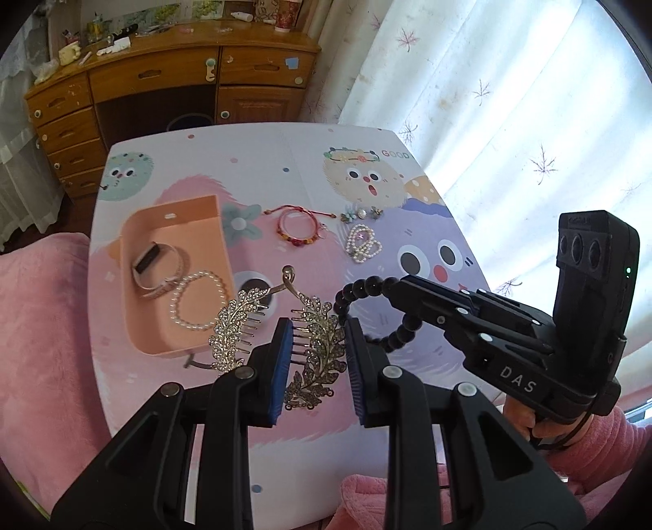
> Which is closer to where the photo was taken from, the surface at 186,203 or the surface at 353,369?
the surface at 353,369
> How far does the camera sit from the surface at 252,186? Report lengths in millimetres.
about 374 mm
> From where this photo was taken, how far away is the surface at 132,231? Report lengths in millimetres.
about 247 mm
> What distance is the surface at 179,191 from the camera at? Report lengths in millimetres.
about 332 mm
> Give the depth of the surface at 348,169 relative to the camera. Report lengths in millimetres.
about 460 mm
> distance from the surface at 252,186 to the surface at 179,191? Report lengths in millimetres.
about 118 mm
